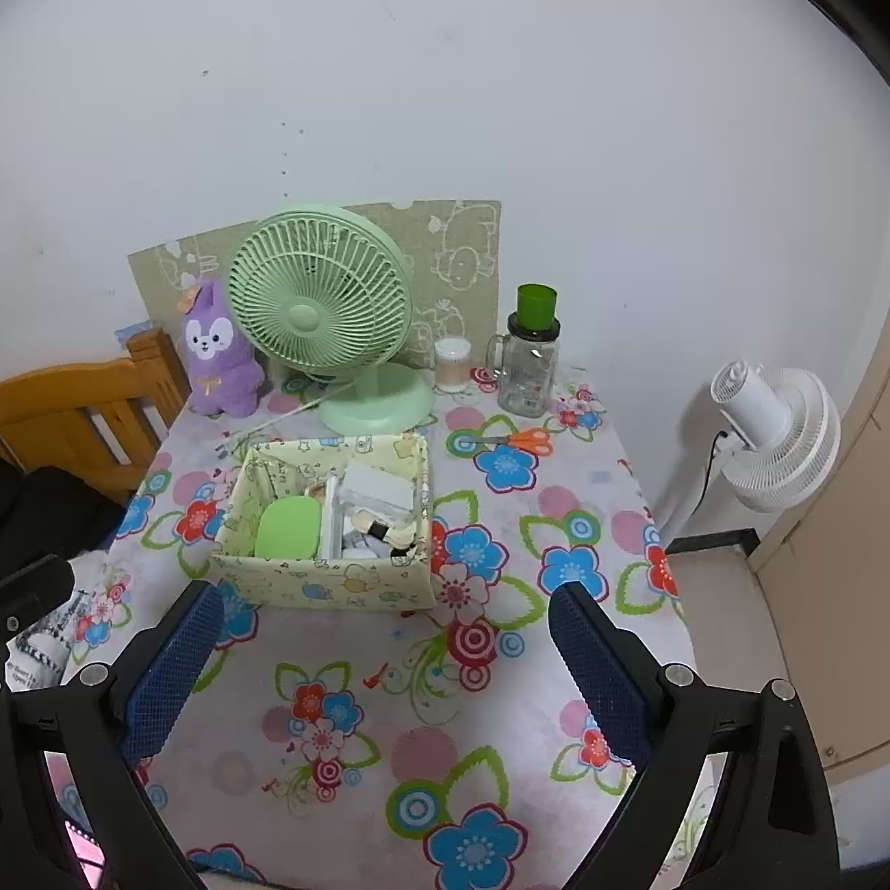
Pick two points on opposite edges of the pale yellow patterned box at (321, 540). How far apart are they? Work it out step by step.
True size ≈ 17.6 cm
Edge pixels: (319, 438), (323, 607)
Size in the image = √((323 − 319)² + (607 − 438)²) = 169 px
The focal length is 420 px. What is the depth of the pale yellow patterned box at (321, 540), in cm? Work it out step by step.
Depth = focal length × true size / size in the image = 420 × 17.6 / 169 = 43.7 cm
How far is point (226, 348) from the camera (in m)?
0.586
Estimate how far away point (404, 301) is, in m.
0.412
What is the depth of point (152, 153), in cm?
42.4
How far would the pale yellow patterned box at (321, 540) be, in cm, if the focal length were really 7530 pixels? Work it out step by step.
Depth = focal length × true size / size in the image = 7530 × 17.6 / 169 = 784.2 cm
